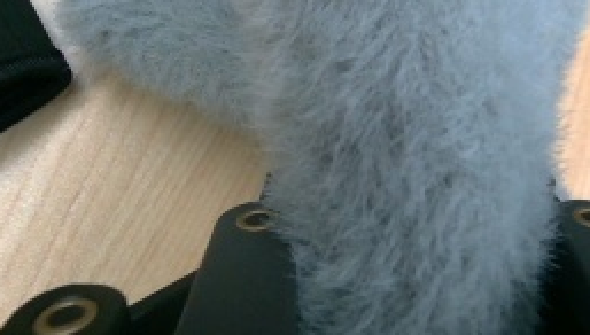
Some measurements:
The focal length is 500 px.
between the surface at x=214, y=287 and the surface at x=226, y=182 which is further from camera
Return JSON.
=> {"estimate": "surface at x=226, y=182"}
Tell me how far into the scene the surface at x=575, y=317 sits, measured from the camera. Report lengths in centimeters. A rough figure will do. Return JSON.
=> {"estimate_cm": 6}
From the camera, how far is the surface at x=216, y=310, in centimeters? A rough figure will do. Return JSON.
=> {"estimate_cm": 6}
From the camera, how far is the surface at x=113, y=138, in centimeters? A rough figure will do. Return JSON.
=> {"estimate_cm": 13}
